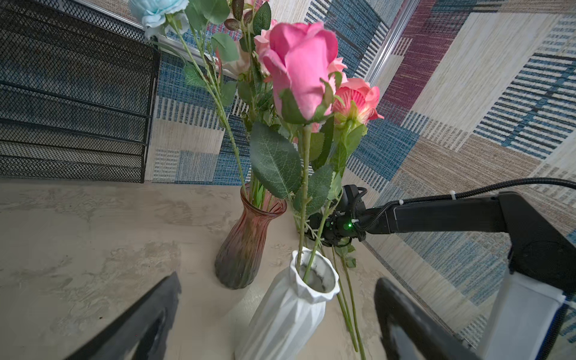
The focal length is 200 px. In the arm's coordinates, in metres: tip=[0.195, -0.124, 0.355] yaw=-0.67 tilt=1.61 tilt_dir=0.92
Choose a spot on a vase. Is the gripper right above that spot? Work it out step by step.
Vase: pixel (289, 314)
Spot straight below the gripper: below the image
Gap right in the image ≈ 0.078 m
Gap up in the image ≈ 0.099 m
Image right, in the arm's axes = (cos(yaw), sin(yaw)) = (cos(-0.67), sin(-0.67)) = (0.784, -0.621)
Image up, in the arm's axes = (-sin(yaw), cos(yaw)) = (0.621, 0.784)
Move = gap right × image right + gap up × image up = 0.078 × (0.784, -0.621) + 0.099 × (0.621, 0.784) = (0.123, 0.029) m
Goal = tip + move = (0.195, -0.124) + (0.123, 0.029) = (0.318, -0.095) m
Length of the move = √(0.123² + 0.029²) = 0.126 m
Lined up (within 0.02 m)? 0.126 ≥ 0.02, so no
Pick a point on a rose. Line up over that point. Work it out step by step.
Rose: pixel (301, 53)
Spot straight below the gripper: below the image
Gap right in the image ≈ -0.022 m
Gap up in the image ≈ 0.069 m
Image right, in the arm's axes = (cos(yaw), sin(yaw)) = (cos(-0.67), sin(-0.67)) = (0.784, -0.621)
Image up, in the arm's axes = (-sin(yaw), cos(yaw)) = (0.621, 0.784)
Move = gap right × image right + gap up × image up = -0.022 × (0.784, -0.621) + 0.069 × (0.621, 0.784) = (0.026, 0.068) m
Goal = tip + move = (0.195, -0.124) + (0.026, 0.068) = (0.221, -0.056) m
Length of the move = √(0.026² + 0.068²) = 0.073 m
Lined up before the move (within 0.02 m)? 0.073 ≥ 0.02, so no
